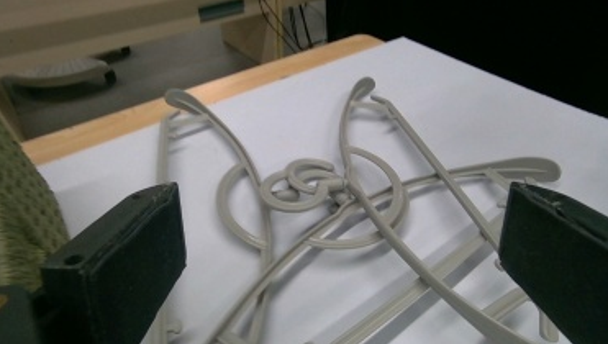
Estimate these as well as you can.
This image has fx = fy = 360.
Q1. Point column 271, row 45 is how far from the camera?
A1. approx. 1778 millimeters

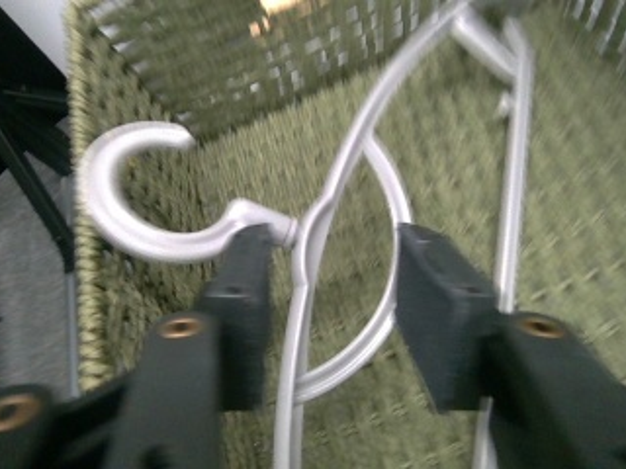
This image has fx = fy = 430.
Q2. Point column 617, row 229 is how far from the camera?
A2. approx. 209 millimeters

